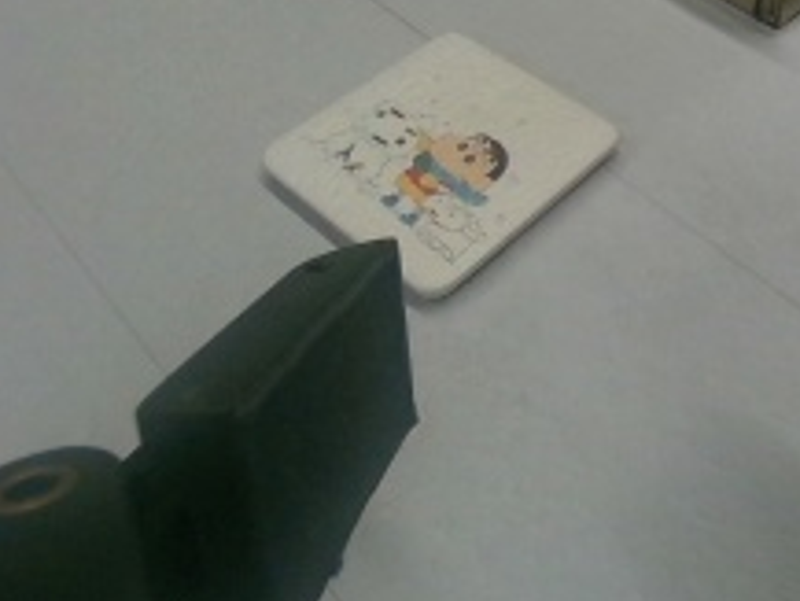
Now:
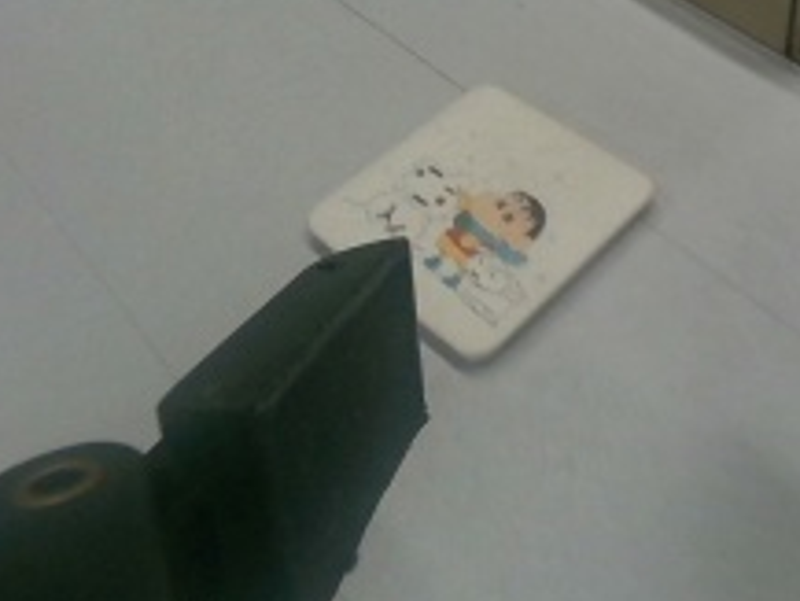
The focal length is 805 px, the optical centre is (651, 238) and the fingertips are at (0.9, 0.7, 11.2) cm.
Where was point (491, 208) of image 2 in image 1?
[452, 150]
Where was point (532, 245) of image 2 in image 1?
[493, 186]
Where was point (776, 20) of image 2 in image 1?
out of view
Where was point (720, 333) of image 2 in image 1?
[683, 278]
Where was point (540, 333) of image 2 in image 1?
[498, 271]
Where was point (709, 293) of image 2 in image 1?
[673, 239]
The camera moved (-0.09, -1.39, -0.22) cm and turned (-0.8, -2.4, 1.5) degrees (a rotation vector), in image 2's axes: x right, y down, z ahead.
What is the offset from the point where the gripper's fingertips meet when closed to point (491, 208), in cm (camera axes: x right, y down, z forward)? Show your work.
Same point in image 1: (452, 150)
Lens distortion: small
Corrected for the turn = (452, 150) rotated by (0.8, 2.4, -1.5) degrees = (485, 144)
Shift in y = 144 − 208 = -64 px
Pixels from centre = 144 − 238 = -94 px
Depth = (focal length × move down − pixels from centre × move ahead) ÷ shift = (805 × (-1.39) − (-94) × (-0.22)) ÷ (-64) = (-1118.95 − 20.68) ÷ (-64) = -1139.63 ÷ (-64) = 17.8 cm
Right of the camera = (x − centre x) × depth ÷ focal length = (491 − 651) × 17.8 ÷ 805 = -3.5 cm
Down from the camera = (y − centre y) × depth ÷ focal length = (208 − 238) × 17.8 ÷ 805 = -0.7 cm
Offset = (right, down, depth) − fingertips = (-3.5, -0.7, 17.8) − (0.9, 0.7, 11.2) = (-4.4, -1.4, 6.6) cm
Between the fingers? no
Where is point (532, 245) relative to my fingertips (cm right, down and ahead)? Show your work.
Same point in image 1: (493, 186)
Lens distortion: small
Corrected for the turn = (493, 186) rotated by (0.8, 2.4, -1.5) degrees = (526, 179)
Shift in y = 179 − 245 = -66 px
Pixels from centre = 179 − 238 = -59 px
Depth = (focal length × move down − pixels from centre × move ahead) ÷ shift = (805 × (-1.39) − (-59) × (-0.22)) ÷ (-66) = (-1118.95 − 12.98) ÷ (-66) = -1131.93 ÷ (-66) = 17.2 cm
Right of the camera = (x − centre x) × depth ÷ focal length = (532 − 651) × 17.2 ÷ 805 = -2.5 cm
Down from the camera = (y − centre y) × depth ÷ focal length = (245 − 238) × 17.2 ÷ 805 = 0.1 cm
Offset = (right, down, depth) − fingertips = (-2.5, 0.1, 17.2) − (0.9, 0.7, 11.2) = (-3.4, -0.6, 6.0) cm
Between the fingers? no
